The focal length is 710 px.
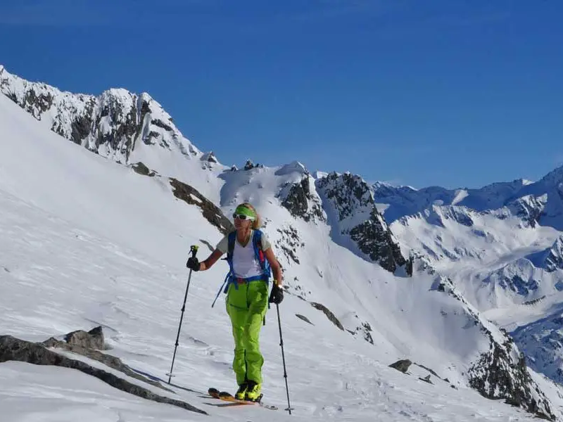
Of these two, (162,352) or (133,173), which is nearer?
(162,352)

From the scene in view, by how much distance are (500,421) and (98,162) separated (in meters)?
50.2

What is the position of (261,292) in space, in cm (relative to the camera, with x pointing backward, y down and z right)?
(-1090, 125, -31)

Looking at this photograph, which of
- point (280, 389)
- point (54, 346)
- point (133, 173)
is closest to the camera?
point (54, 346)

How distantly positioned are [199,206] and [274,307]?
38.8 meters

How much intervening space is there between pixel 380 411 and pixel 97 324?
6.23 meters

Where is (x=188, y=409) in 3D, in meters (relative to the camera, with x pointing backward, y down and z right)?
(-7.97, 2.23, -1.05)

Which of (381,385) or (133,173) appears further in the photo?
(133,173)

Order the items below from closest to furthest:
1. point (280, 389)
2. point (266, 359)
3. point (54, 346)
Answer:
point (54, 346)
point (280, 389)
point (266, 359)

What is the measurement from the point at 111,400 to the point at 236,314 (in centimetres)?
413

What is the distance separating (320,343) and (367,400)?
10.9 m

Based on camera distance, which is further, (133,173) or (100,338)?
(133,173)

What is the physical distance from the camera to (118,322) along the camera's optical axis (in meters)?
16.3

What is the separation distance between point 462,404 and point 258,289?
8198 millimetres

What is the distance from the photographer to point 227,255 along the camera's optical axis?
11286mm

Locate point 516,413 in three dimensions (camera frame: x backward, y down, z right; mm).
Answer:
(-16435, 4748, 5506)

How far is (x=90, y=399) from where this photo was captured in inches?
266

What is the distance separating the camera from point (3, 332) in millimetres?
11471

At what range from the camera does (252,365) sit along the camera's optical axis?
10809 millimetres

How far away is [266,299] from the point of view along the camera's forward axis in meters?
10.9

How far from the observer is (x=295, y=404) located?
12560mm

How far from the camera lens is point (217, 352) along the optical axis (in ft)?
54.1

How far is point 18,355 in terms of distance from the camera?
8072mm
